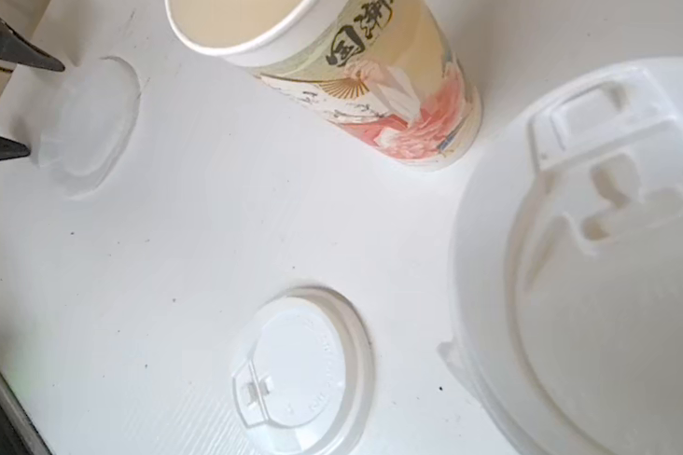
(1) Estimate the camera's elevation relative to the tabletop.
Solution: The camera is at 316mm.
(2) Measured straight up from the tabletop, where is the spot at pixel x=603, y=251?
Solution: It's 177mm up.
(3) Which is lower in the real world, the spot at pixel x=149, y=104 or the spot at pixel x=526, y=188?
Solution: The spot at pixel x=149, y=104 is lower.
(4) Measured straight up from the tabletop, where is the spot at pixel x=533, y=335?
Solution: Its height is 177mm.
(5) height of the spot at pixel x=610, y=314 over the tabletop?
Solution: Its height is 177mm.
